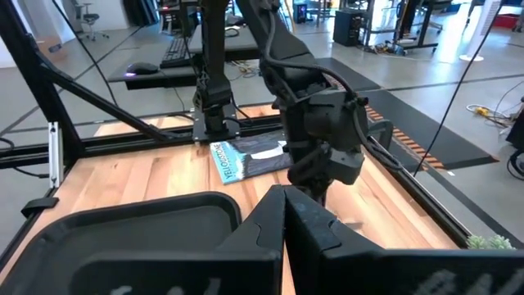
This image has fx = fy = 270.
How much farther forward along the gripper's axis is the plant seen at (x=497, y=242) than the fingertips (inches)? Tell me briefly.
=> Close to 5.6 in.
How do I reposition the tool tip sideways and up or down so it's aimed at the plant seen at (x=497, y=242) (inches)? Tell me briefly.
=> Roughly 9.9 in right and 5.6 in down.
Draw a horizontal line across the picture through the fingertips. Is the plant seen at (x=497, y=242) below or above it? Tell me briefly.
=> In the picture, the plant seen at (x=497, y=242) is below the fingertips.
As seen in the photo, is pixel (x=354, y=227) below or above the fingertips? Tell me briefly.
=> In the photo, pixel (x=354, y=227) is below the fingertips.
